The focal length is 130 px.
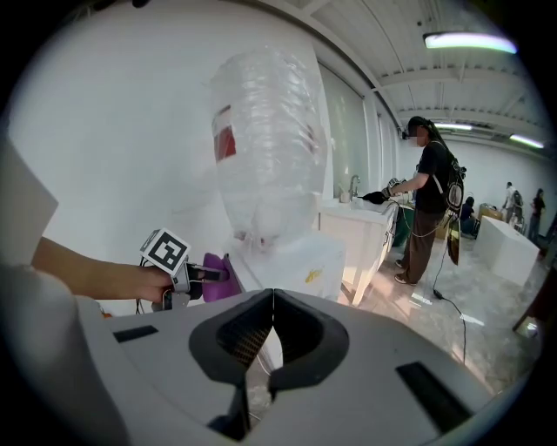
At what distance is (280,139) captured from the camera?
0.208 metres

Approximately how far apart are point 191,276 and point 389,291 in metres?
1.524

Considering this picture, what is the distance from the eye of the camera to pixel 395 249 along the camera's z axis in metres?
1.536

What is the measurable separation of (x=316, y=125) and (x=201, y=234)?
64.0 cm

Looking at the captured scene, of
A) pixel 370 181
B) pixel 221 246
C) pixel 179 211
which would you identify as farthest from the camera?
pixel 370 181

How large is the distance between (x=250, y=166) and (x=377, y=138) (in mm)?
2611

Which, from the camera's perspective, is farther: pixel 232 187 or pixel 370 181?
pixel 370 181

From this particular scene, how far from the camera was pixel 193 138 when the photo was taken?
483 mm

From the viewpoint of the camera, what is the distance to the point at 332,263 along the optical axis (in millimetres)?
305

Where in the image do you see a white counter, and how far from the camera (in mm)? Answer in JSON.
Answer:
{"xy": [365, 230], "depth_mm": 757}

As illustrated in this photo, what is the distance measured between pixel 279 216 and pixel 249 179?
0.288 feet

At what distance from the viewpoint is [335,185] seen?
3.698 feet

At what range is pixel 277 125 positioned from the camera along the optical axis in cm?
20.0

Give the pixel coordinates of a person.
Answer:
(426, 209)

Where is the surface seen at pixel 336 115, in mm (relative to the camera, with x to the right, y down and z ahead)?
(664, -1229, 1167)

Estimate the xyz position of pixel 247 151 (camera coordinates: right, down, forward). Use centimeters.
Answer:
(-5.3, -12.7, 20.9)

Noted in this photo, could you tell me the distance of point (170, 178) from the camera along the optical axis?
47.0 centimetres

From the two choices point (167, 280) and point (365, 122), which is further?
point (365, 122)

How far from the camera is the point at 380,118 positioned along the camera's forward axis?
6.127ft
